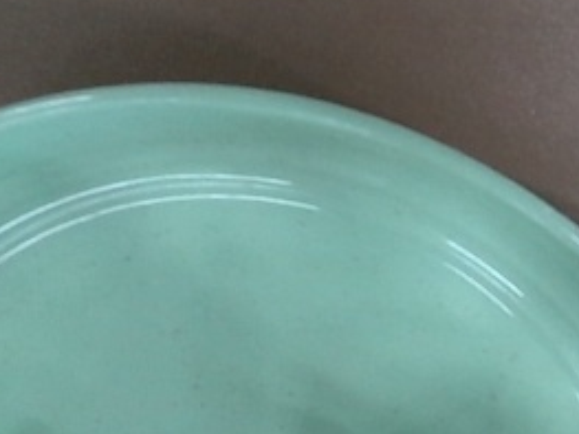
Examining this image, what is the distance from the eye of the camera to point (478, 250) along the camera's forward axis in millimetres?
147

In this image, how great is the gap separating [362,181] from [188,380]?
54mm

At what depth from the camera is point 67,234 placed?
16.5 cm

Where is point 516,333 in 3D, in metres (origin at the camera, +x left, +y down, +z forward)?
(-0.042, 0.021, 0.151)

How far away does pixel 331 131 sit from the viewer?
0.431ft

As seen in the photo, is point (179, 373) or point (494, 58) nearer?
point (494, 58)

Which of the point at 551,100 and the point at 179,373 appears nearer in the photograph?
the point at 551,100

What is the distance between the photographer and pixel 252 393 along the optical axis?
0.166 m

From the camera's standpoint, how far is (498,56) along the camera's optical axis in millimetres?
147

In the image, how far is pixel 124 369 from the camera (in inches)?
6.70

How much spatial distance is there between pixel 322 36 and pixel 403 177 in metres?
0.031

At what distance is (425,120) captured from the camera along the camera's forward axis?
0.152 meters

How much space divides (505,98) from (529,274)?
0.031 meters

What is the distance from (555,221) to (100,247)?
0.085 meters

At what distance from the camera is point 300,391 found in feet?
0.539

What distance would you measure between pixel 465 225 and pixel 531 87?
0.028 m

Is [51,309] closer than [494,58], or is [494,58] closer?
[494,58]

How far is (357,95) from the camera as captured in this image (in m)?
0.153

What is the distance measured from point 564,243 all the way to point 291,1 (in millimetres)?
64

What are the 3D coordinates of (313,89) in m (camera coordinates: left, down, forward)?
(-0.005, -0.023, 0.155)

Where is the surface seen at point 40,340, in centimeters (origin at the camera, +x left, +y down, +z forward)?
(4.7, 2.4, 17.2)
